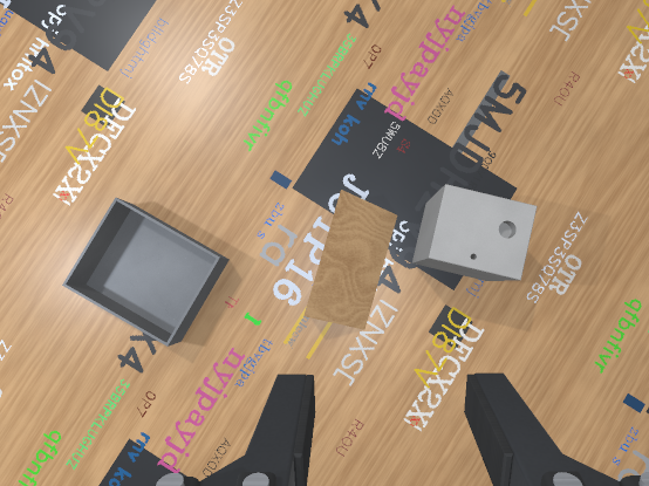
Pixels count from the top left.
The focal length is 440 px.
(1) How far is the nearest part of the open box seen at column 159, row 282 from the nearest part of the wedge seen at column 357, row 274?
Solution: 74 millimetres
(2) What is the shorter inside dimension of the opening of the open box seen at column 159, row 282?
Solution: 73 millimetres
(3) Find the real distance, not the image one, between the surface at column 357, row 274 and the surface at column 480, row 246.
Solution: 99 millimetres
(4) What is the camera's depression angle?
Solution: 84 deg
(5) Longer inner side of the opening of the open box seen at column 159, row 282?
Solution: 88 millimetres
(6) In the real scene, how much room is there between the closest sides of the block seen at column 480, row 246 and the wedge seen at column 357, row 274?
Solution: 21 millimetres
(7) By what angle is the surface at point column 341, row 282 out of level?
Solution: 37 deg
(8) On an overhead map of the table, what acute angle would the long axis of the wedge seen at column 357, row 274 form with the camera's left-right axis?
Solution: 74 deg
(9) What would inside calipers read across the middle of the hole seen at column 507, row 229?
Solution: 12 millimetres
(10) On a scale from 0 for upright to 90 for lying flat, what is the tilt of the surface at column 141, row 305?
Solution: 90 deg
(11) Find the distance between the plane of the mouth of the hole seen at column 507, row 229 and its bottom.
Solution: 9 millimetres
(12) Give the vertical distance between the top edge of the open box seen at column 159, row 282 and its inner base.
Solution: 27 millimetres
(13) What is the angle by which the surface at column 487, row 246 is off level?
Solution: 0 deg
